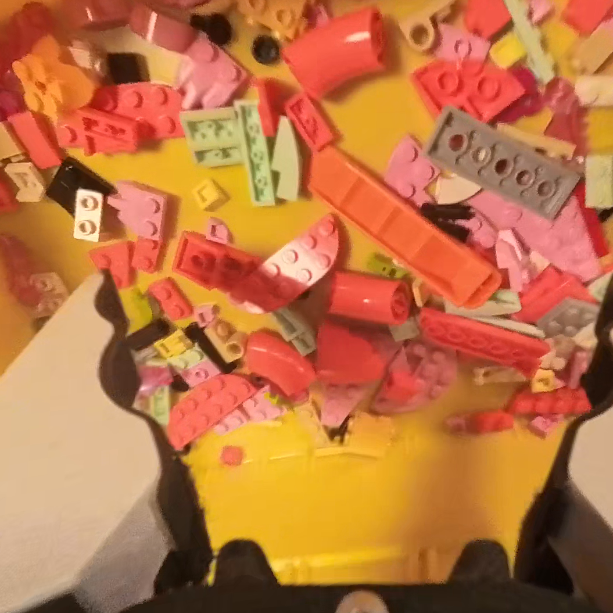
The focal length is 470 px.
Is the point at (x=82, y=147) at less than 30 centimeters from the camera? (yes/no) yes
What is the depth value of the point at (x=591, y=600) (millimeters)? 62 millimeters
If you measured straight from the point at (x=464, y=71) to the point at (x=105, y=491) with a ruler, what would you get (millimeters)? 131 millimeters
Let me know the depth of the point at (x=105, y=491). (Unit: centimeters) 7.2 centimeters
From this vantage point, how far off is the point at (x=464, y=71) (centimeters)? 12.8 centimeters
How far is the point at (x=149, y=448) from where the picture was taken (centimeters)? 7.7 centimeters
